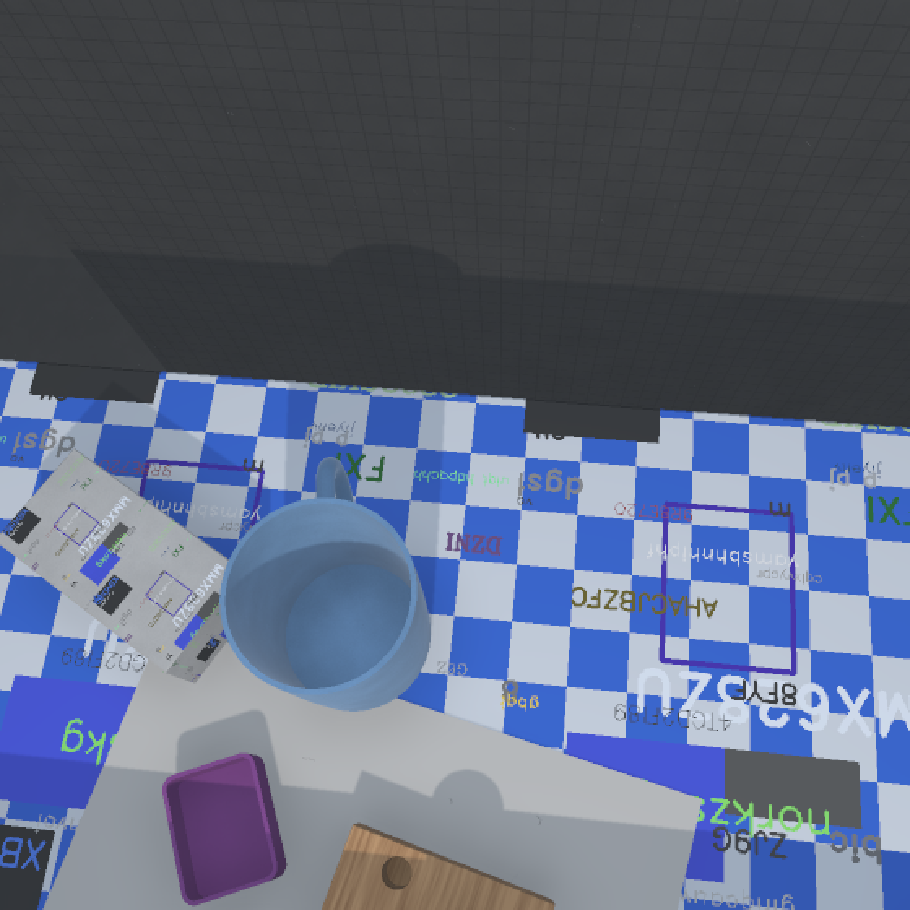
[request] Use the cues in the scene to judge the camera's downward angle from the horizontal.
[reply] 70 degrees
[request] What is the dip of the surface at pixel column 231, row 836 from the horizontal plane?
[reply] 0 degrees
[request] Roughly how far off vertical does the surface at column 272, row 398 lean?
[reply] 90 degrees
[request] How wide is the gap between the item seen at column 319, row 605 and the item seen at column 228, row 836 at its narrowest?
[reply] 4 cm
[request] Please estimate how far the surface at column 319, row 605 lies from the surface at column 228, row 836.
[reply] 14 cm
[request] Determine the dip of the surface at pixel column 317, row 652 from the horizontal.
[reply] 0 degrees
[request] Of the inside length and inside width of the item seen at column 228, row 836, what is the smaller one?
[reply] 5 cm
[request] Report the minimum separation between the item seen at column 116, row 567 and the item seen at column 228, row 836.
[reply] 5 cm
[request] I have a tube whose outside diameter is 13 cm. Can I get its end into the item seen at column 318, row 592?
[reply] no
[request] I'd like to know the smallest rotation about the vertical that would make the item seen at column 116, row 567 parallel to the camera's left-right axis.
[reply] 35 degrees
